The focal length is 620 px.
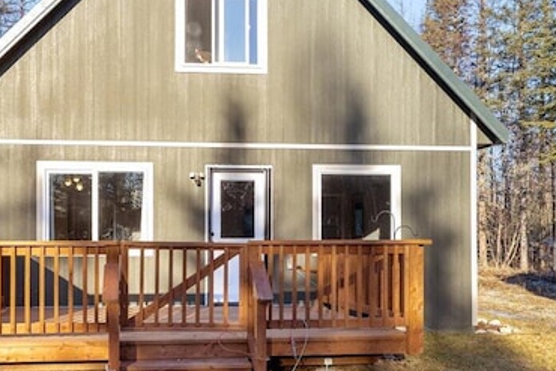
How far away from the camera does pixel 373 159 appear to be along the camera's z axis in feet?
27.9

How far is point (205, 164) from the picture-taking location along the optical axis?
26.2 ft

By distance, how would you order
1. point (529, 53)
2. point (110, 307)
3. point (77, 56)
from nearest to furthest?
point (110, 307) → point (77, 56) → point (529, 53)

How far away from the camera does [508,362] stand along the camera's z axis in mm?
7235

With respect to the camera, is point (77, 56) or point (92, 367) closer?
point (92, 367)

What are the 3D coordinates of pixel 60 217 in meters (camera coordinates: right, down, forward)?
(-2.72, 0.40, 7.58)

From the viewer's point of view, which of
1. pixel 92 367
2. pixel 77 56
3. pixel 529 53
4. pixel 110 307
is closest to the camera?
pixel 110 307

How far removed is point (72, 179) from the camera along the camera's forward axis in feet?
25.0

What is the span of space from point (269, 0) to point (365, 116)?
203 centimetres

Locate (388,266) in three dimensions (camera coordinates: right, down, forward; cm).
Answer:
(114, 84, 674)

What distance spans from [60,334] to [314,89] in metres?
4.49

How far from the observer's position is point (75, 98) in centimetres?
765

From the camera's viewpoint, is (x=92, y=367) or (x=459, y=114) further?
(x=459, y=114)

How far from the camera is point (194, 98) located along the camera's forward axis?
26.2ft

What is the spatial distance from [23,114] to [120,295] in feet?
9.50

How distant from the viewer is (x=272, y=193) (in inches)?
322

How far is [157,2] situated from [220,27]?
90 cm

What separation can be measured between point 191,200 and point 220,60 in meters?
1.88

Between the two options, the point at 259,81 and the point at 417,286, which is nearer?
the point at 417,286

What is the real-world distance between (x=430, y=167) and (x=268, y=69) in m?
2.55

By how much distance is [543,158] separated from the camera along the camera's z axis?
18.2 m

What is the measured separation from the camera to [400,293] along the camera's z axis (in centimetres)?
693

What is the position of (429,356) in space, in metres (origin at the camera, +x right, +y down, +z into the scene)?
(1.65, 1.89, 7.25)
